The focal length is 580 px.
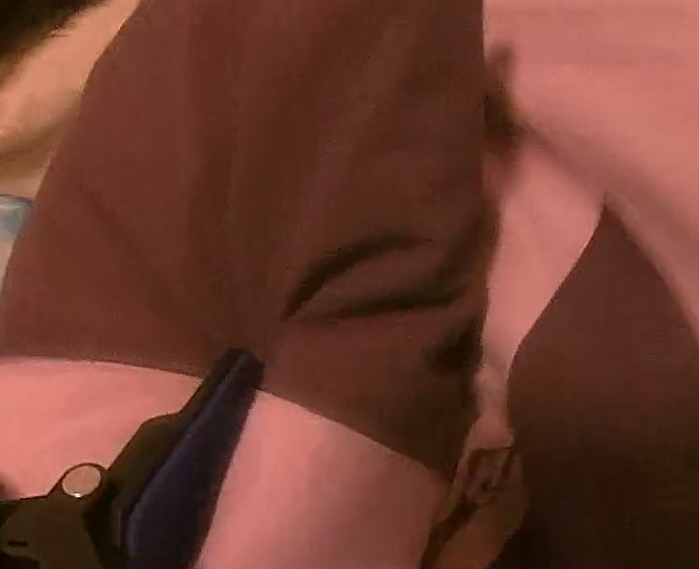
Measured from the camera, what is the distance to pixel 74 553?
7.0 centimetres

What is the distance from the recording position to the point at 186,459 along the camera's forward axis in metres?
0.09

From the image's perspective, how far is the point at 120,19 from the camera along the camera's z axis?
53.0 cm

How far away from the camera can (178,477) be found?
89 millimetres

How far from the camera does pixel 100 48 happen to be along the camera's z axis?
515 millimetres

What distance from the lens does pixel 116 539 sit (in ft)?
0.24
